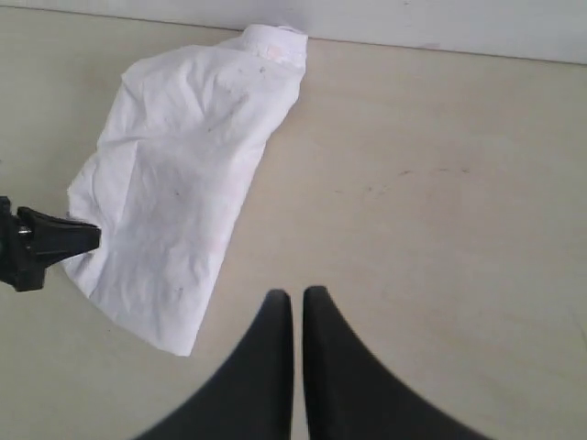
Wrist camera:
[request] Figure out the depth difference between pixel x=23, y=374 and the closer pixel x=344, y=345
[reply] 438 millimeters.
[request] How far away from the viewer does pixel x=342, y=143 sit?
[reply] 434 millimeters.
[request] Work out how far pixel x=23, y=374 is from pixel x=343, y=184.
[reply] 430 millimeters.
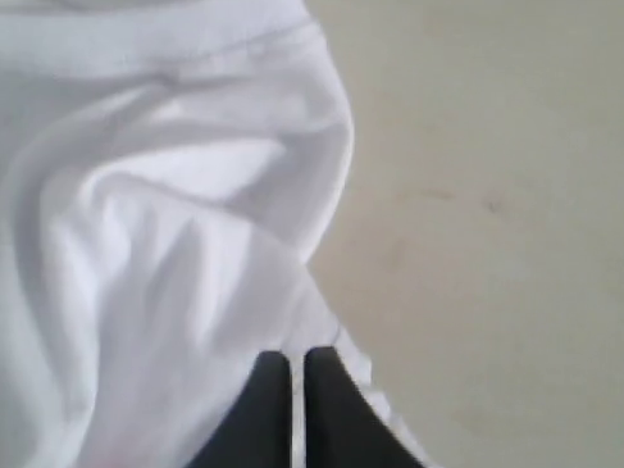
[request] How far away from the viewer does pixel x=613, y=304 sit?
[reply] 191 millimeters.
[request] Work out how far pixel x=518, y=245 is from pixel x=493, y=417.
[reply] 51 millimeters.
